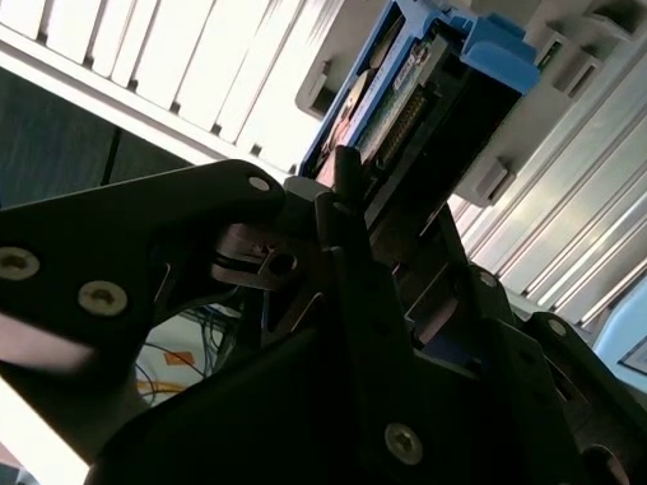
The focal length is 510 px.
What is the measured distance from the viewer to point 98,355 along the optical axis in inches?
2.72

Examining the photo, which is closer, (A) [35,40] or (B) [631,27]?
(B) [631,27]

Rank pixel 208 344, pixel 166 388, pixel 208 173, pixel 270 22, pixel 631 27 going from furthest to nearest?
pixel 166 388 > pixel 208 344 > pixel 270 22 > pixel 631 27 > pixel 208 173

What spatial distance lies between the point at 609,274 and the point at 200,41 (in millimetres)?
454

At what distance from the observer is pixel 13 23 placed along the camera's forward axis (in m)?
0.425

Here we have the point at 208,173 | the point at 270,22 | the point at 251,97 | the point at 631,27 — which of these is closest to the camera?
the point at 208,173

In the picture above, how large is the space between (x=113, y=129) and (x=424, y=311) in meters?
1.356

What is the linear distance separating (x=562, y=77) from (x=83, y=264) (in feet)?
1.372

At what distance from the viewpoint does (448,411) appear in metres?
0.084

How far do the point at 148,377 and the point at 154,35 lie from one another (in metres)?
1.397

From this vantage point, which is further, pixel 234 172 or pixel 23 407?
pixel 234 172

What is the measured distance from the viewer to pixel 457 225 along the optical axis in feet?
1.614

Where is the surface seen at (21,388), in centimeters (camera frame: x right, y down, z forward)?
(-4.1, 2.0, 7.0)

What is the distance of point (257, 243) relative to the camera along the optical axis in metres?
0.112

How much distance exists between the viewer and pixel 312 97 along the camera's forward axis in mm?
427

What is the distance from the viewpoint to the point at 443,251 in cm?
13.7

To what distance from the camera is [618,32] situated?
0.352m

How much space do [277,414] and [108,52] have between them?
0.442 meters

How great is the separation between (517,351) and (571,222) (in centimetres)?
43.7

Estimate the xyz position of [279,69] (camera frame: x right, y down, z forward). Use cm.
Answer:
(-3.7, -14.7, 42.9)

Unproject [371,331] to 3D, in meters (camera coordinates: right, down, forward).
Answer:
(0.008, 0.015, 0.085)

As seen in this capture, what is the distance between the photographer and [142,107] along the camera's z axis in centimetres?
45.5

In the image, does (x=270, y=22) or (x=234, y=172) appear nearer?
(x=234, y=172)
